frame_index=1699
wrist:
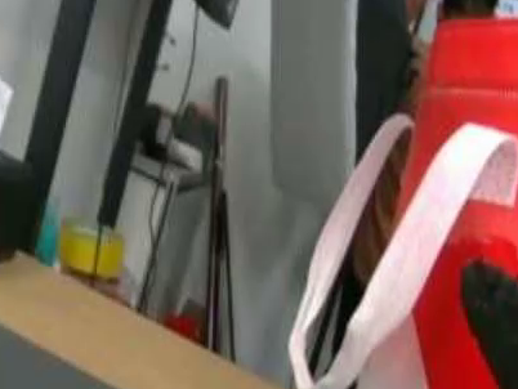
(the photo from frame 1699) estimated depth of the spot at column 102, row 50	1.22 m
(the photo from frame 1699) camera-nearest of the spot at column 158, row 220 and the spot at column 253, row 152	the spot at column 158, row 220
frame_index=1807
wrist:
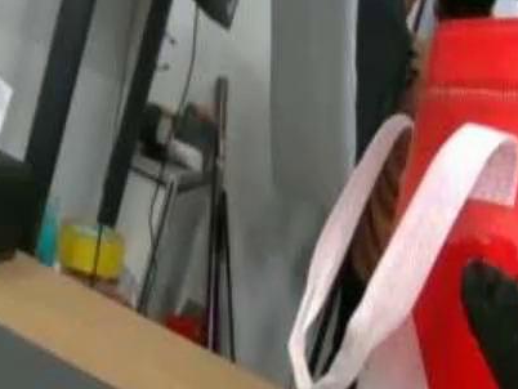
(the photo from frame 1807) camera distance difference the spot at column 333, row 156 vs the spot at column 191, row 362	1.15 m
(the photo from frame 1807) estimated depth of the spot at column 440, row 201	0.28 m
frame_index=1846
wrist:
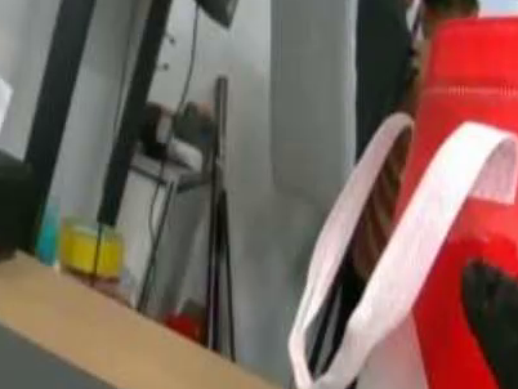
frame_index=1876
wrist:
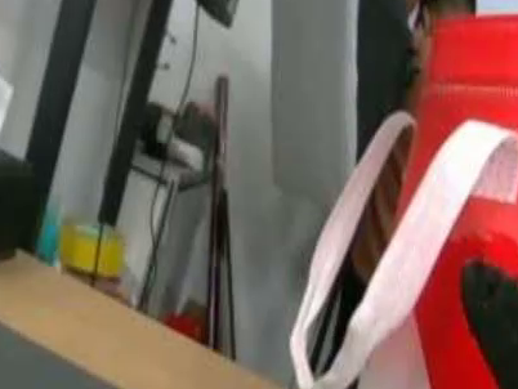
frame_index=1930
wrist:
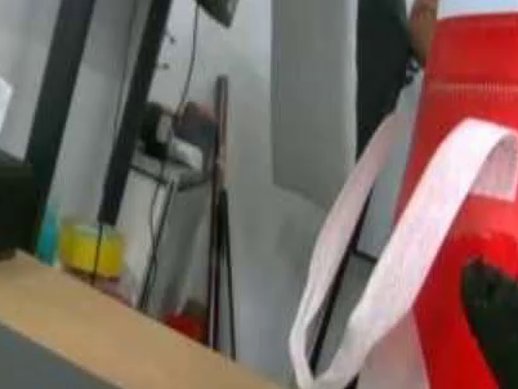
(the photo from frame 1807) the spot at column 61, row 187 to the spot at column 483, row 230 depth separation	0.88 m
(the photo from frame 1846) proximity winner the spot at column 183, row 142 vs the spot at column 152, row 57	the spot at column 152, row 57
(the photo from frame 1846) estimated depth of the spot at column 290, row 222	2.99 m
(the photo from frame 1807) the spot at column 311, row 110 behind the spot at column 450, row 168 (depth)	1.68 m
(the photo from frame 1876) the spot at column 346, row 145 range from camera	1.80 m
